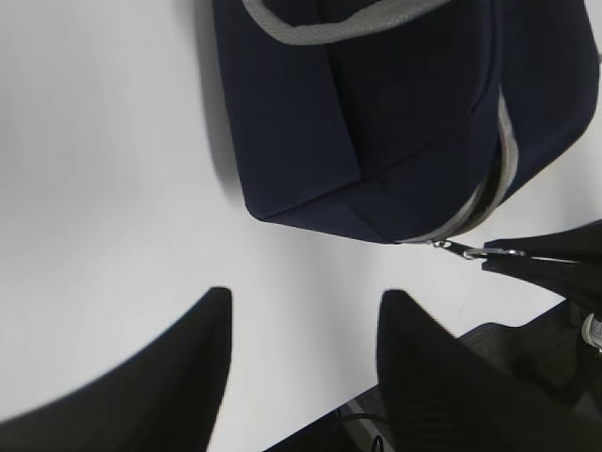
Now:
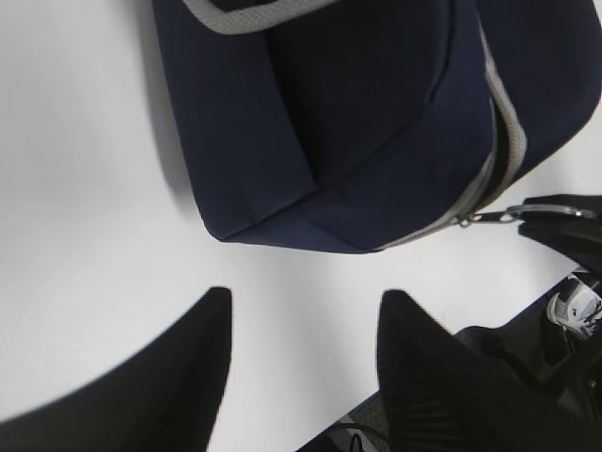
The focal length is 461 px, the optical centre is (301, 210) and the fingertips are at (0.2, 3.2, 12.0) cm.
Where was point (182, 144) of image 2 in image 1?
[231, 135]
